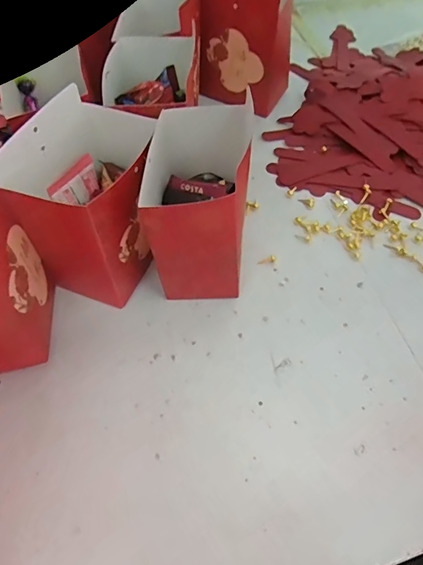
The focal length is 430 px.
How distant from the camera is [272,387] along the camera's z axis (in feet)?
1.149

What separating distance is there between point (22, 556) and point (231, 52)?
0.494 m

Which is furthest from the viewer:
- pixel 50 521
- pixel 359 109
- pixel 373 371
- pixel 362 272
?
pixel 359 109

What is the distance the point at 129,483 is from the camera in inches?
12.41

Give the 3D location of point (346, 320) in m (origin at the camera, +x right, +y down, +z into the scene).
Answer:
(0.119, 0.034, 0.381)

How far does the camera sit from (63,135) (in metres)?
0.337

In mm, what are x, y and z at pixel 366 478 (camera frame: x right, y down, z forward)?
(111, 140, 315)

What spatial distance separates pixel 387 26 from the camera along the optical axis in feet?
2.086

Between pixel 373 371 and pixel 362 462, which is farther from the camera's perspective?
pixel 373 371

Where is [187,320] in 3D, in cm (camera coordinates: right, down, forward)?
(-2.1, 3.3, 38.2)

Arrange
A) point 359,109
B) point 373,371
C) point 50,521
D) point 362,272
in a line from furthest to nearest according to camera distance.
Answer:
point 359,109 → point 362,272 → point 373,371 → point 50,521

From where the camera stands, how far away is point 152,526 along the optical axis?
30.1 cm

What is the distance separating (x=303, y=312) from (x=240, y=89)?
0.289 m

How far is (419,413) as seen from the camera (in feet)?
1.103

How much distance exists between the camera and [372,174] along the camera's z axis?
464mm

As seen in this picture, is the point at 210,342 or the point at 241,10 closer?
the point at 210,342

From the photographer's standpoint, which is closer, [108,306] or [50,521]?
[50,521]

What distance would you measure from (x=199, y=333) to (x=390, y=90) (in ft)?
1.180

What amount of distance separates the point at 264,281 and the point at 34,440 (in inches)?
8.98

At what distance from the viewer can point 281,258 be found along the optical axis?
41.3 cm

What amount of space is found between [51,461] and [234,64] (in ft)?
1.430

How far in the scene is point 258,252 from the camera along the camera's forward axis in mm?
415

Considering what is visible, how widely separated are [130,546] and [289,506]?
11.0 cm
